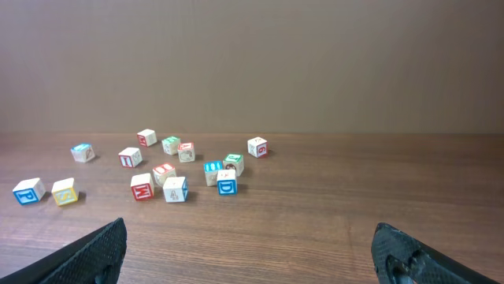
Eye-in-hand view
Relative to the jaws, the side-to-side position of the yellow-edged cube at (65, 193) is 30.7 cm to the left.
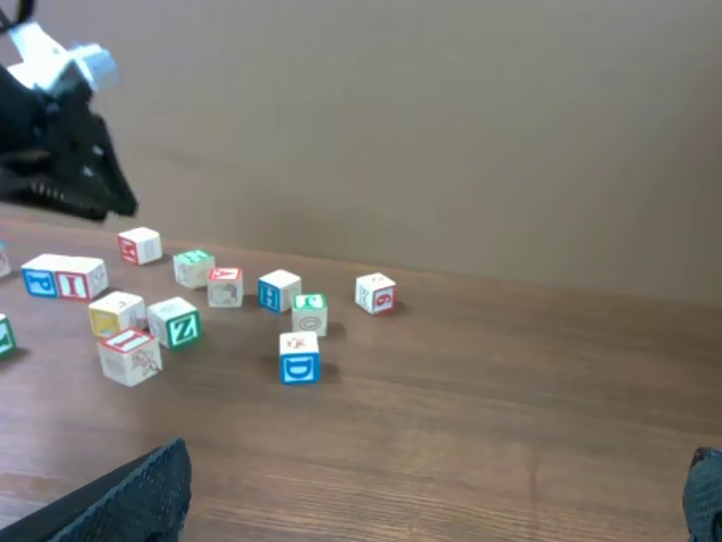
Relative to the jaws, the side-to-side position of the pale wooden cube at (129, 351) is 22.7 cm to the left.
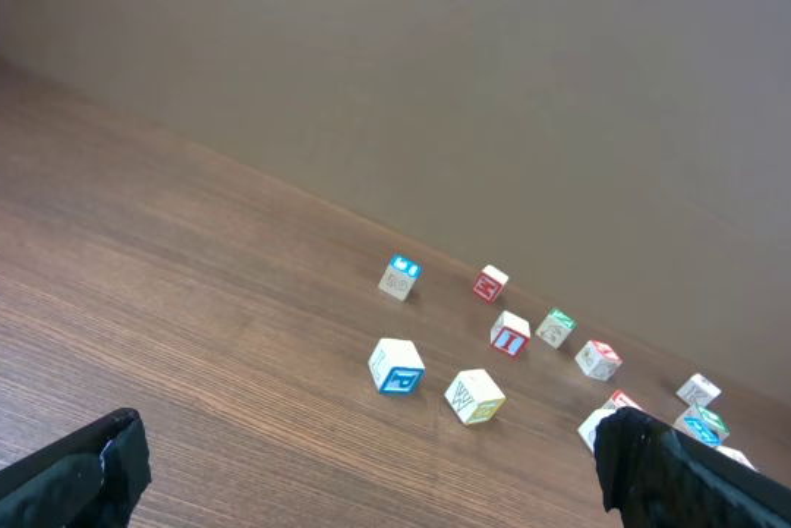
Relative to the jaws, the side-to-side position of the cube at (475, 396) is 7.2 cm to the right.
